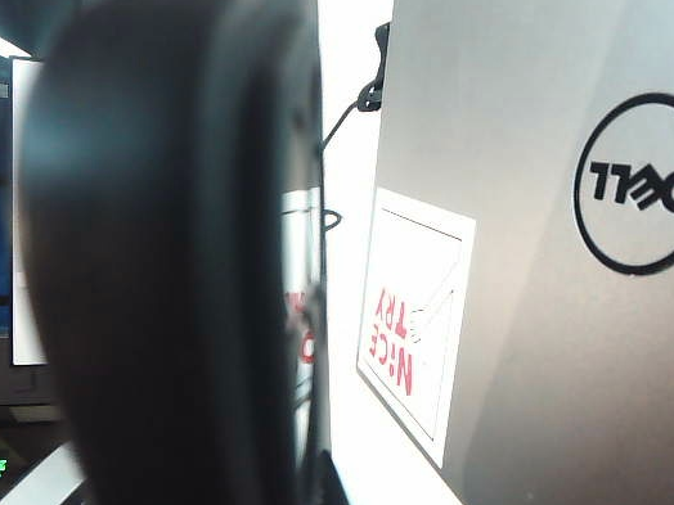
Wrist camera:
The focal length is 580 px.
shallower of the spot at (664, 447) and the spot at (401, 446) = spot at (664, 447)
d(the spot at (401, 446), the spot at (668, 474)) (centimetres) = 18
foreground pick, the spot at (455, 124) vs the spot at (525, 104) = spot at (525, 104)
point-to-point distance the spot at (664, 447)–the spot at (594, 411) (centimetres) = 2
